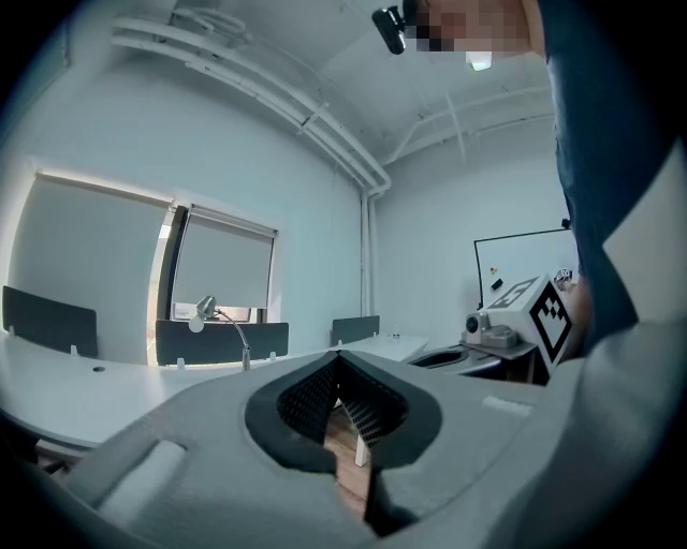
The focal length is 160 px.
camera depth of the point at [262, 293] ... 122 centimeters
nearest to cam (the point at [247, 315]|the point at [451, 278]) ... the point at [247, 315]
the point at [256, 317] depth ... 127 centimeters
